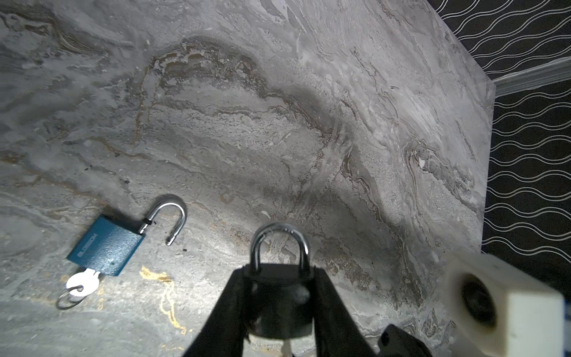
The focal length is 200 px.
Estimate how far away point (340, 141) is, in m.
0.293
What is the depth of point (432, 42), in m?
0.415
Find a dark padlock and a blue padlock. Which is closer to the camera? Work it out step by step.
Dark padlock: at (278, 285), depth ≈ 7.9 cm
Blue padlock: at (104, 250), depth ≈ 15.9 cm
Depths: 7.9 < 15.9
Closer: dark padlock
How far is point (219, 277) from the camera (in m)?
0.211
